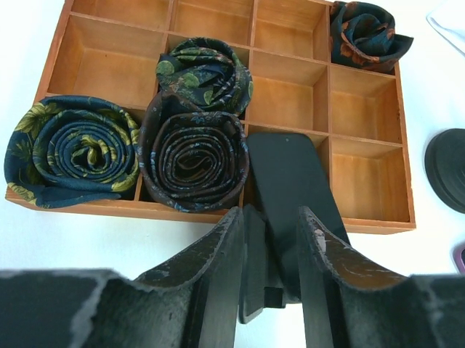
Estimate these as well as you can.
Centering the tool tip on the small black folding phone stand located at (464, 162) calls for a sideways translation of 23.7 centimeters right.
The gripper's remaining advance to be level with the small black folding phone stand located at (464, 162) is 17.3 centimeters.
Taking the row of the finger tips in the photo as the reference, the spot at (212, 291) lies below it.
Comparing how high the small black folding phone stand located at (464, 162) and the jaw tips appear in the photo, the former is higher.
